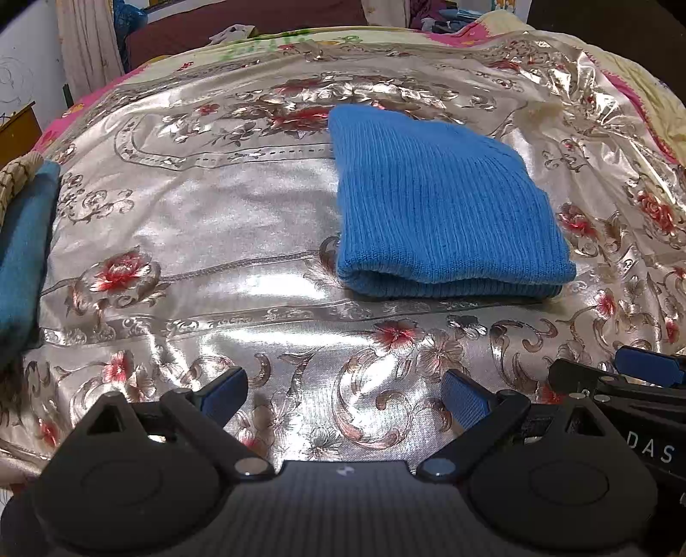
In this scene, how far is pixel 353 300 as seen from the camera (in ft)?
0.643

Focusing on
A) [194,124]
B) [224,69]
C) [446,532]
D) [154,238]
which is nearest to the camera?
[446,532]

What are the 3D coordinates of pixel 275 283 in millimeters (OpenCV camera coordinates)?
(-46, -10, 207)

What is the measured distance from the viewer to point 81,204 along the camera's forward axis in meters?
0.274

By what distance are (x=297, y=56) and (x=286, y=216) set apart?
61.4 cm

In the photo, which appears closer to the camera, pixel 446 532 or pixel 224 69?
pixel 446 532

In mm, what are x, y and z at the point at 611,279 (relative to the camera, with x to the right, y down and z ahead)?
(227, -15, 203)

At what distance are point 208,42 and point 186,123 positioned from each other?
1.757 metres

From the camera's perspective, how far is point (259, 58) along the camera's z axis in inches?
25.50

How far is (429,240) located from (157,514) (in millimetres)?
189

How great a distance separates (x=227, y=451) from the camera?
0.199ft

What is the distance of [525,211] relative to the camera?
19.3 centimetres

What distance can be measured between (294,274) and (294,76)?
0.508 m

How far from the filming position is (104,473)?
43 millimetres

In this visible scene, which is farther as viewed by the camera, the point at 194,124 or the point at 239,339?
the point at 194,124

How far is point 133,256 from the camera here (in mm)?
229

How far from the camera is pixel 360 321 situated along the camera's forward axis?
183 mm

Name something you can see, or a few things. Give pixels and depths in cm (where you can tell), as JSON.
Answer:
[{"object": "small blue ribbed knit garment", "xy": [441, 214], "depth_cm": 20.0}, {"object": "teal folded cloth", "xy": [21, 256]}, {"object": "shiny floral bedspread", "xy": [193, 223], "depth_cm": 25.3}]
